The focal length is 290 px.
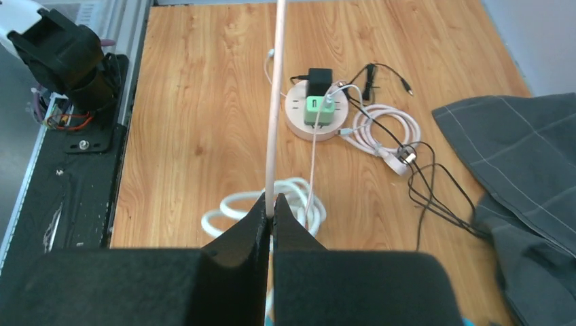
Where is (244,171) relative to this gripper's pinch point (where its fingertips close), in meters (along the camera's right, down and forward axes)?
(-0.056, -0.004, 0.297)

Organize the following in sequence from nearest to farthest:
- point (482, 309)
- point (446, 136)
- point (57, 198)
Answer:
point (482, 309)
point (57, 198)
point (446, 136)

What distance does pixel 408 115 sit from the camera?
490 millimetres

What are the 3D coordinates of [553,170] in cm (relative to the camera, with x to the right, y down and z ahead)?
(38.5, 1.4, 41.5)

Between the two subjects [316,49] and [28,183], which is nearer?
[28,183]

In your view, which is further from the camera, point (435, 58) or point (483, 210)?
point (435, 58)

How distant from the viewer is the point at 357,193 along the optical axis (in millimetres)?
435

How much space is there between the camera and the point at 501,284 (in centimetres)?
37.2

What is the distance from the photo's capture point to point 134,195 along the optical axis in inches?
16.74

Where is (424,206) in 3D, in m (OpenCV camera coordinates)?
(0.204, 0.067, 0.426)

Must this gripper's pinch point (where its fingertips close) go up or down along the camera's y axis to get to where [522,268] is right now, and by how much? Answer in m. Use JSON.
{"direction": "down", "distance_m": 0.102}

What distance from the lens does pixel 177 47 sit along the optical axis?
553 millimetres

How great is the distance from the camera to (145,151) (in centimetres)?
45.7

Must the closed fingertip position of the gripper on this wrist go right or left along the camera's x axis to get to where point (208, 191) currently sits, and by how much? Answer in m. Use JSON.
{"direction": "left", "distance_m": 0.107}

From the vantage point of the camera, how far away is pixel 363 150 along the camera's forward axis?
18.00 inches

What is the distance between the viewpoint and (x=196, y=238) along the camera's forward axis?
40.1 cm

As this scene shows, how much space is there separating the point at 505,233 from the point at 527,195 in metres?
0.12

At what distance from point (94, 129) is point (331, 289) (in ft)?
1.74

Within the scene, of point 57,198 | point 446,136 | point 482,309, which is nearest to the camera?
point 482,309

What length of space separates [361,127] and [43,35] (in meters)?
0.45

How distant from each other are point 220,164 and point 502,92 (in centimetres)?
51.6

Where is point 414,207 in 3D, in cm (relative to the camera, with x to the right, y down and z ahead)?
(19.0, 6.8, 42.8)

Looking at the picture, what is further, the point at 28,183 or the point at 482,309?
the point at 28,183

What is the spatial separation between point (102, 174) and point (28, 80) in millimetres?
246

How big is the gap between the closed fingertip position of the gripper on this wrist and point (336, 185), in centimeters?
30.3

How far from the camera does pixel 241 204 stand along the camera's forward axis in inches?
16.67

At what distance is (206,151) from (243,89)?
13.3 centimetres
